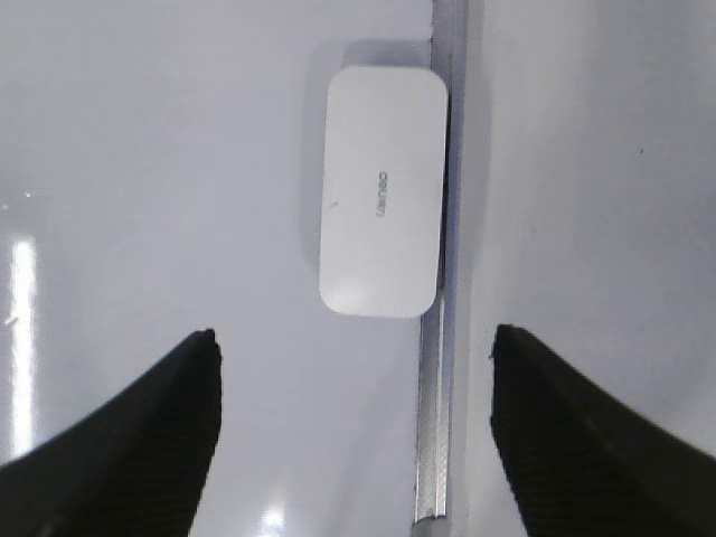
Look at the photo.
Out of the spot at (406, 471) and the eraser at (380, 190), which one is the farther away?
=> The spot at (406, 471).
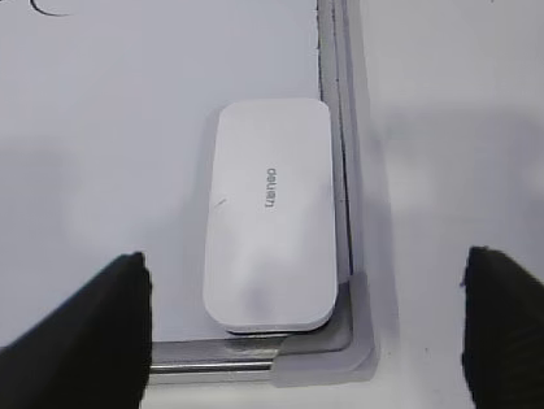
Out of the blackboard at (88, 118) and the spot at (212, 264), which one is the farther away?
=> The blackboard at (88, 118).
